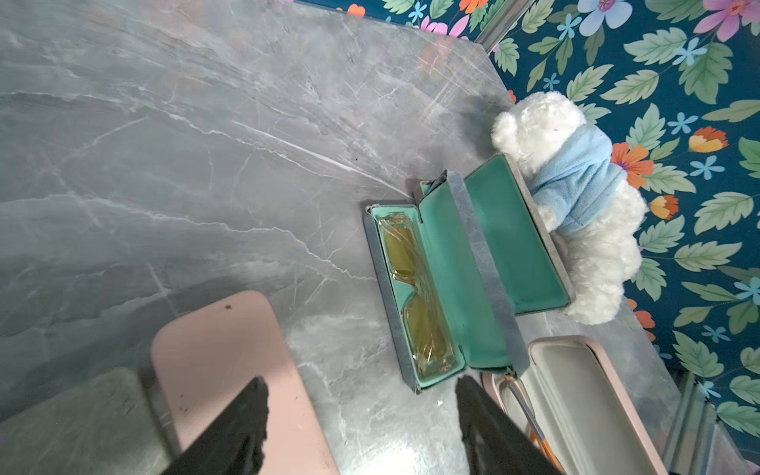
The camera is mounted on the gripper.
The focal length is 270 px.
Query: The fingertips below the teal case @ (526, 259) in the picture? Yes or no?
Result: yes
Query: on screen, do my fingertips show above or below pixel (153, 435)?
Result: above
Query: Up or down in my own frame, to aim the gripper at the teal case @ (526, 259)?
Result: down
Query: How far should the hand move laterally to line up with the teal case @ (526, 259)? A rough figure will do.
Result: right by 165 mm
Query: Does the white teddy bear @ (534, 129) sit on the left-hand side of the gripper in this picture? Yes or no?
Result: no
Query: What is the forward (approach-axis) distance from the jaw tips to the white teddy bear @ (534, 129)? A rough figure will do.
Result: ~315 mm
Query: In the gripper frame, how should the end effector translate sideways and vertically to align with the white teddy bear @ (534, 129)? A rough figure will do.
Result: right by 218 mm / up by 48 mm
